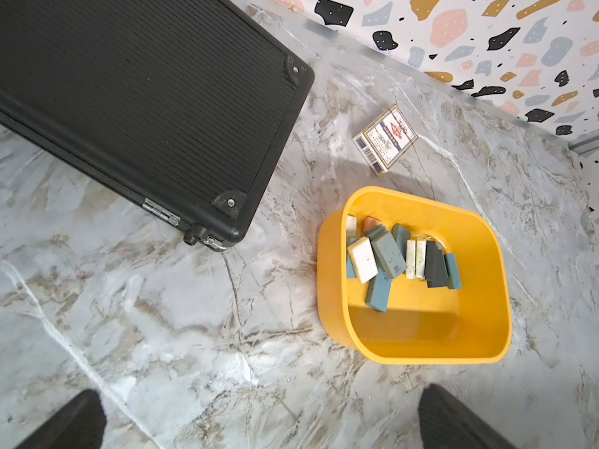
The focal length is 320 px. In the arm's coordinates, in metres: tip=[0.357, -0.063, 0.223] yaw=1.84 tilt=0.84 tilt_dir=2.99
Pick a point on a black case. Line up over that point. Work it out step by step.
Black case: pixel (70, 29)
Spot straight below the gripper: (164, 350)
Error right in the image ≈ -0.096 m
Error up in the image ≈ 0.227 m
Image right, in the arm's axes = (cos(yaw), sin(yaw)) = (cos(1.84), sin(1.84)) = (-0.266, 0.964)
Image up, in the arm's axes = (-sin(yaw), cos(yaw)) = (-0.964, -0.266)
Move = error right × image right + error up × image up = -0.096 × (-0.266, 0.964) + 0.227 × (-0.964, -0.266) = (-0.193, -0.153) m
Target = tip + move = (0.357, -0.063) + (-0.193, -0.153) = (0.164, -0.216) m
Length of the move = √((-0.193)² + (-0.153)²) = 0.246 m
Already lined up (within 0.02 m)? 0.246 ≥ 0.02, so no
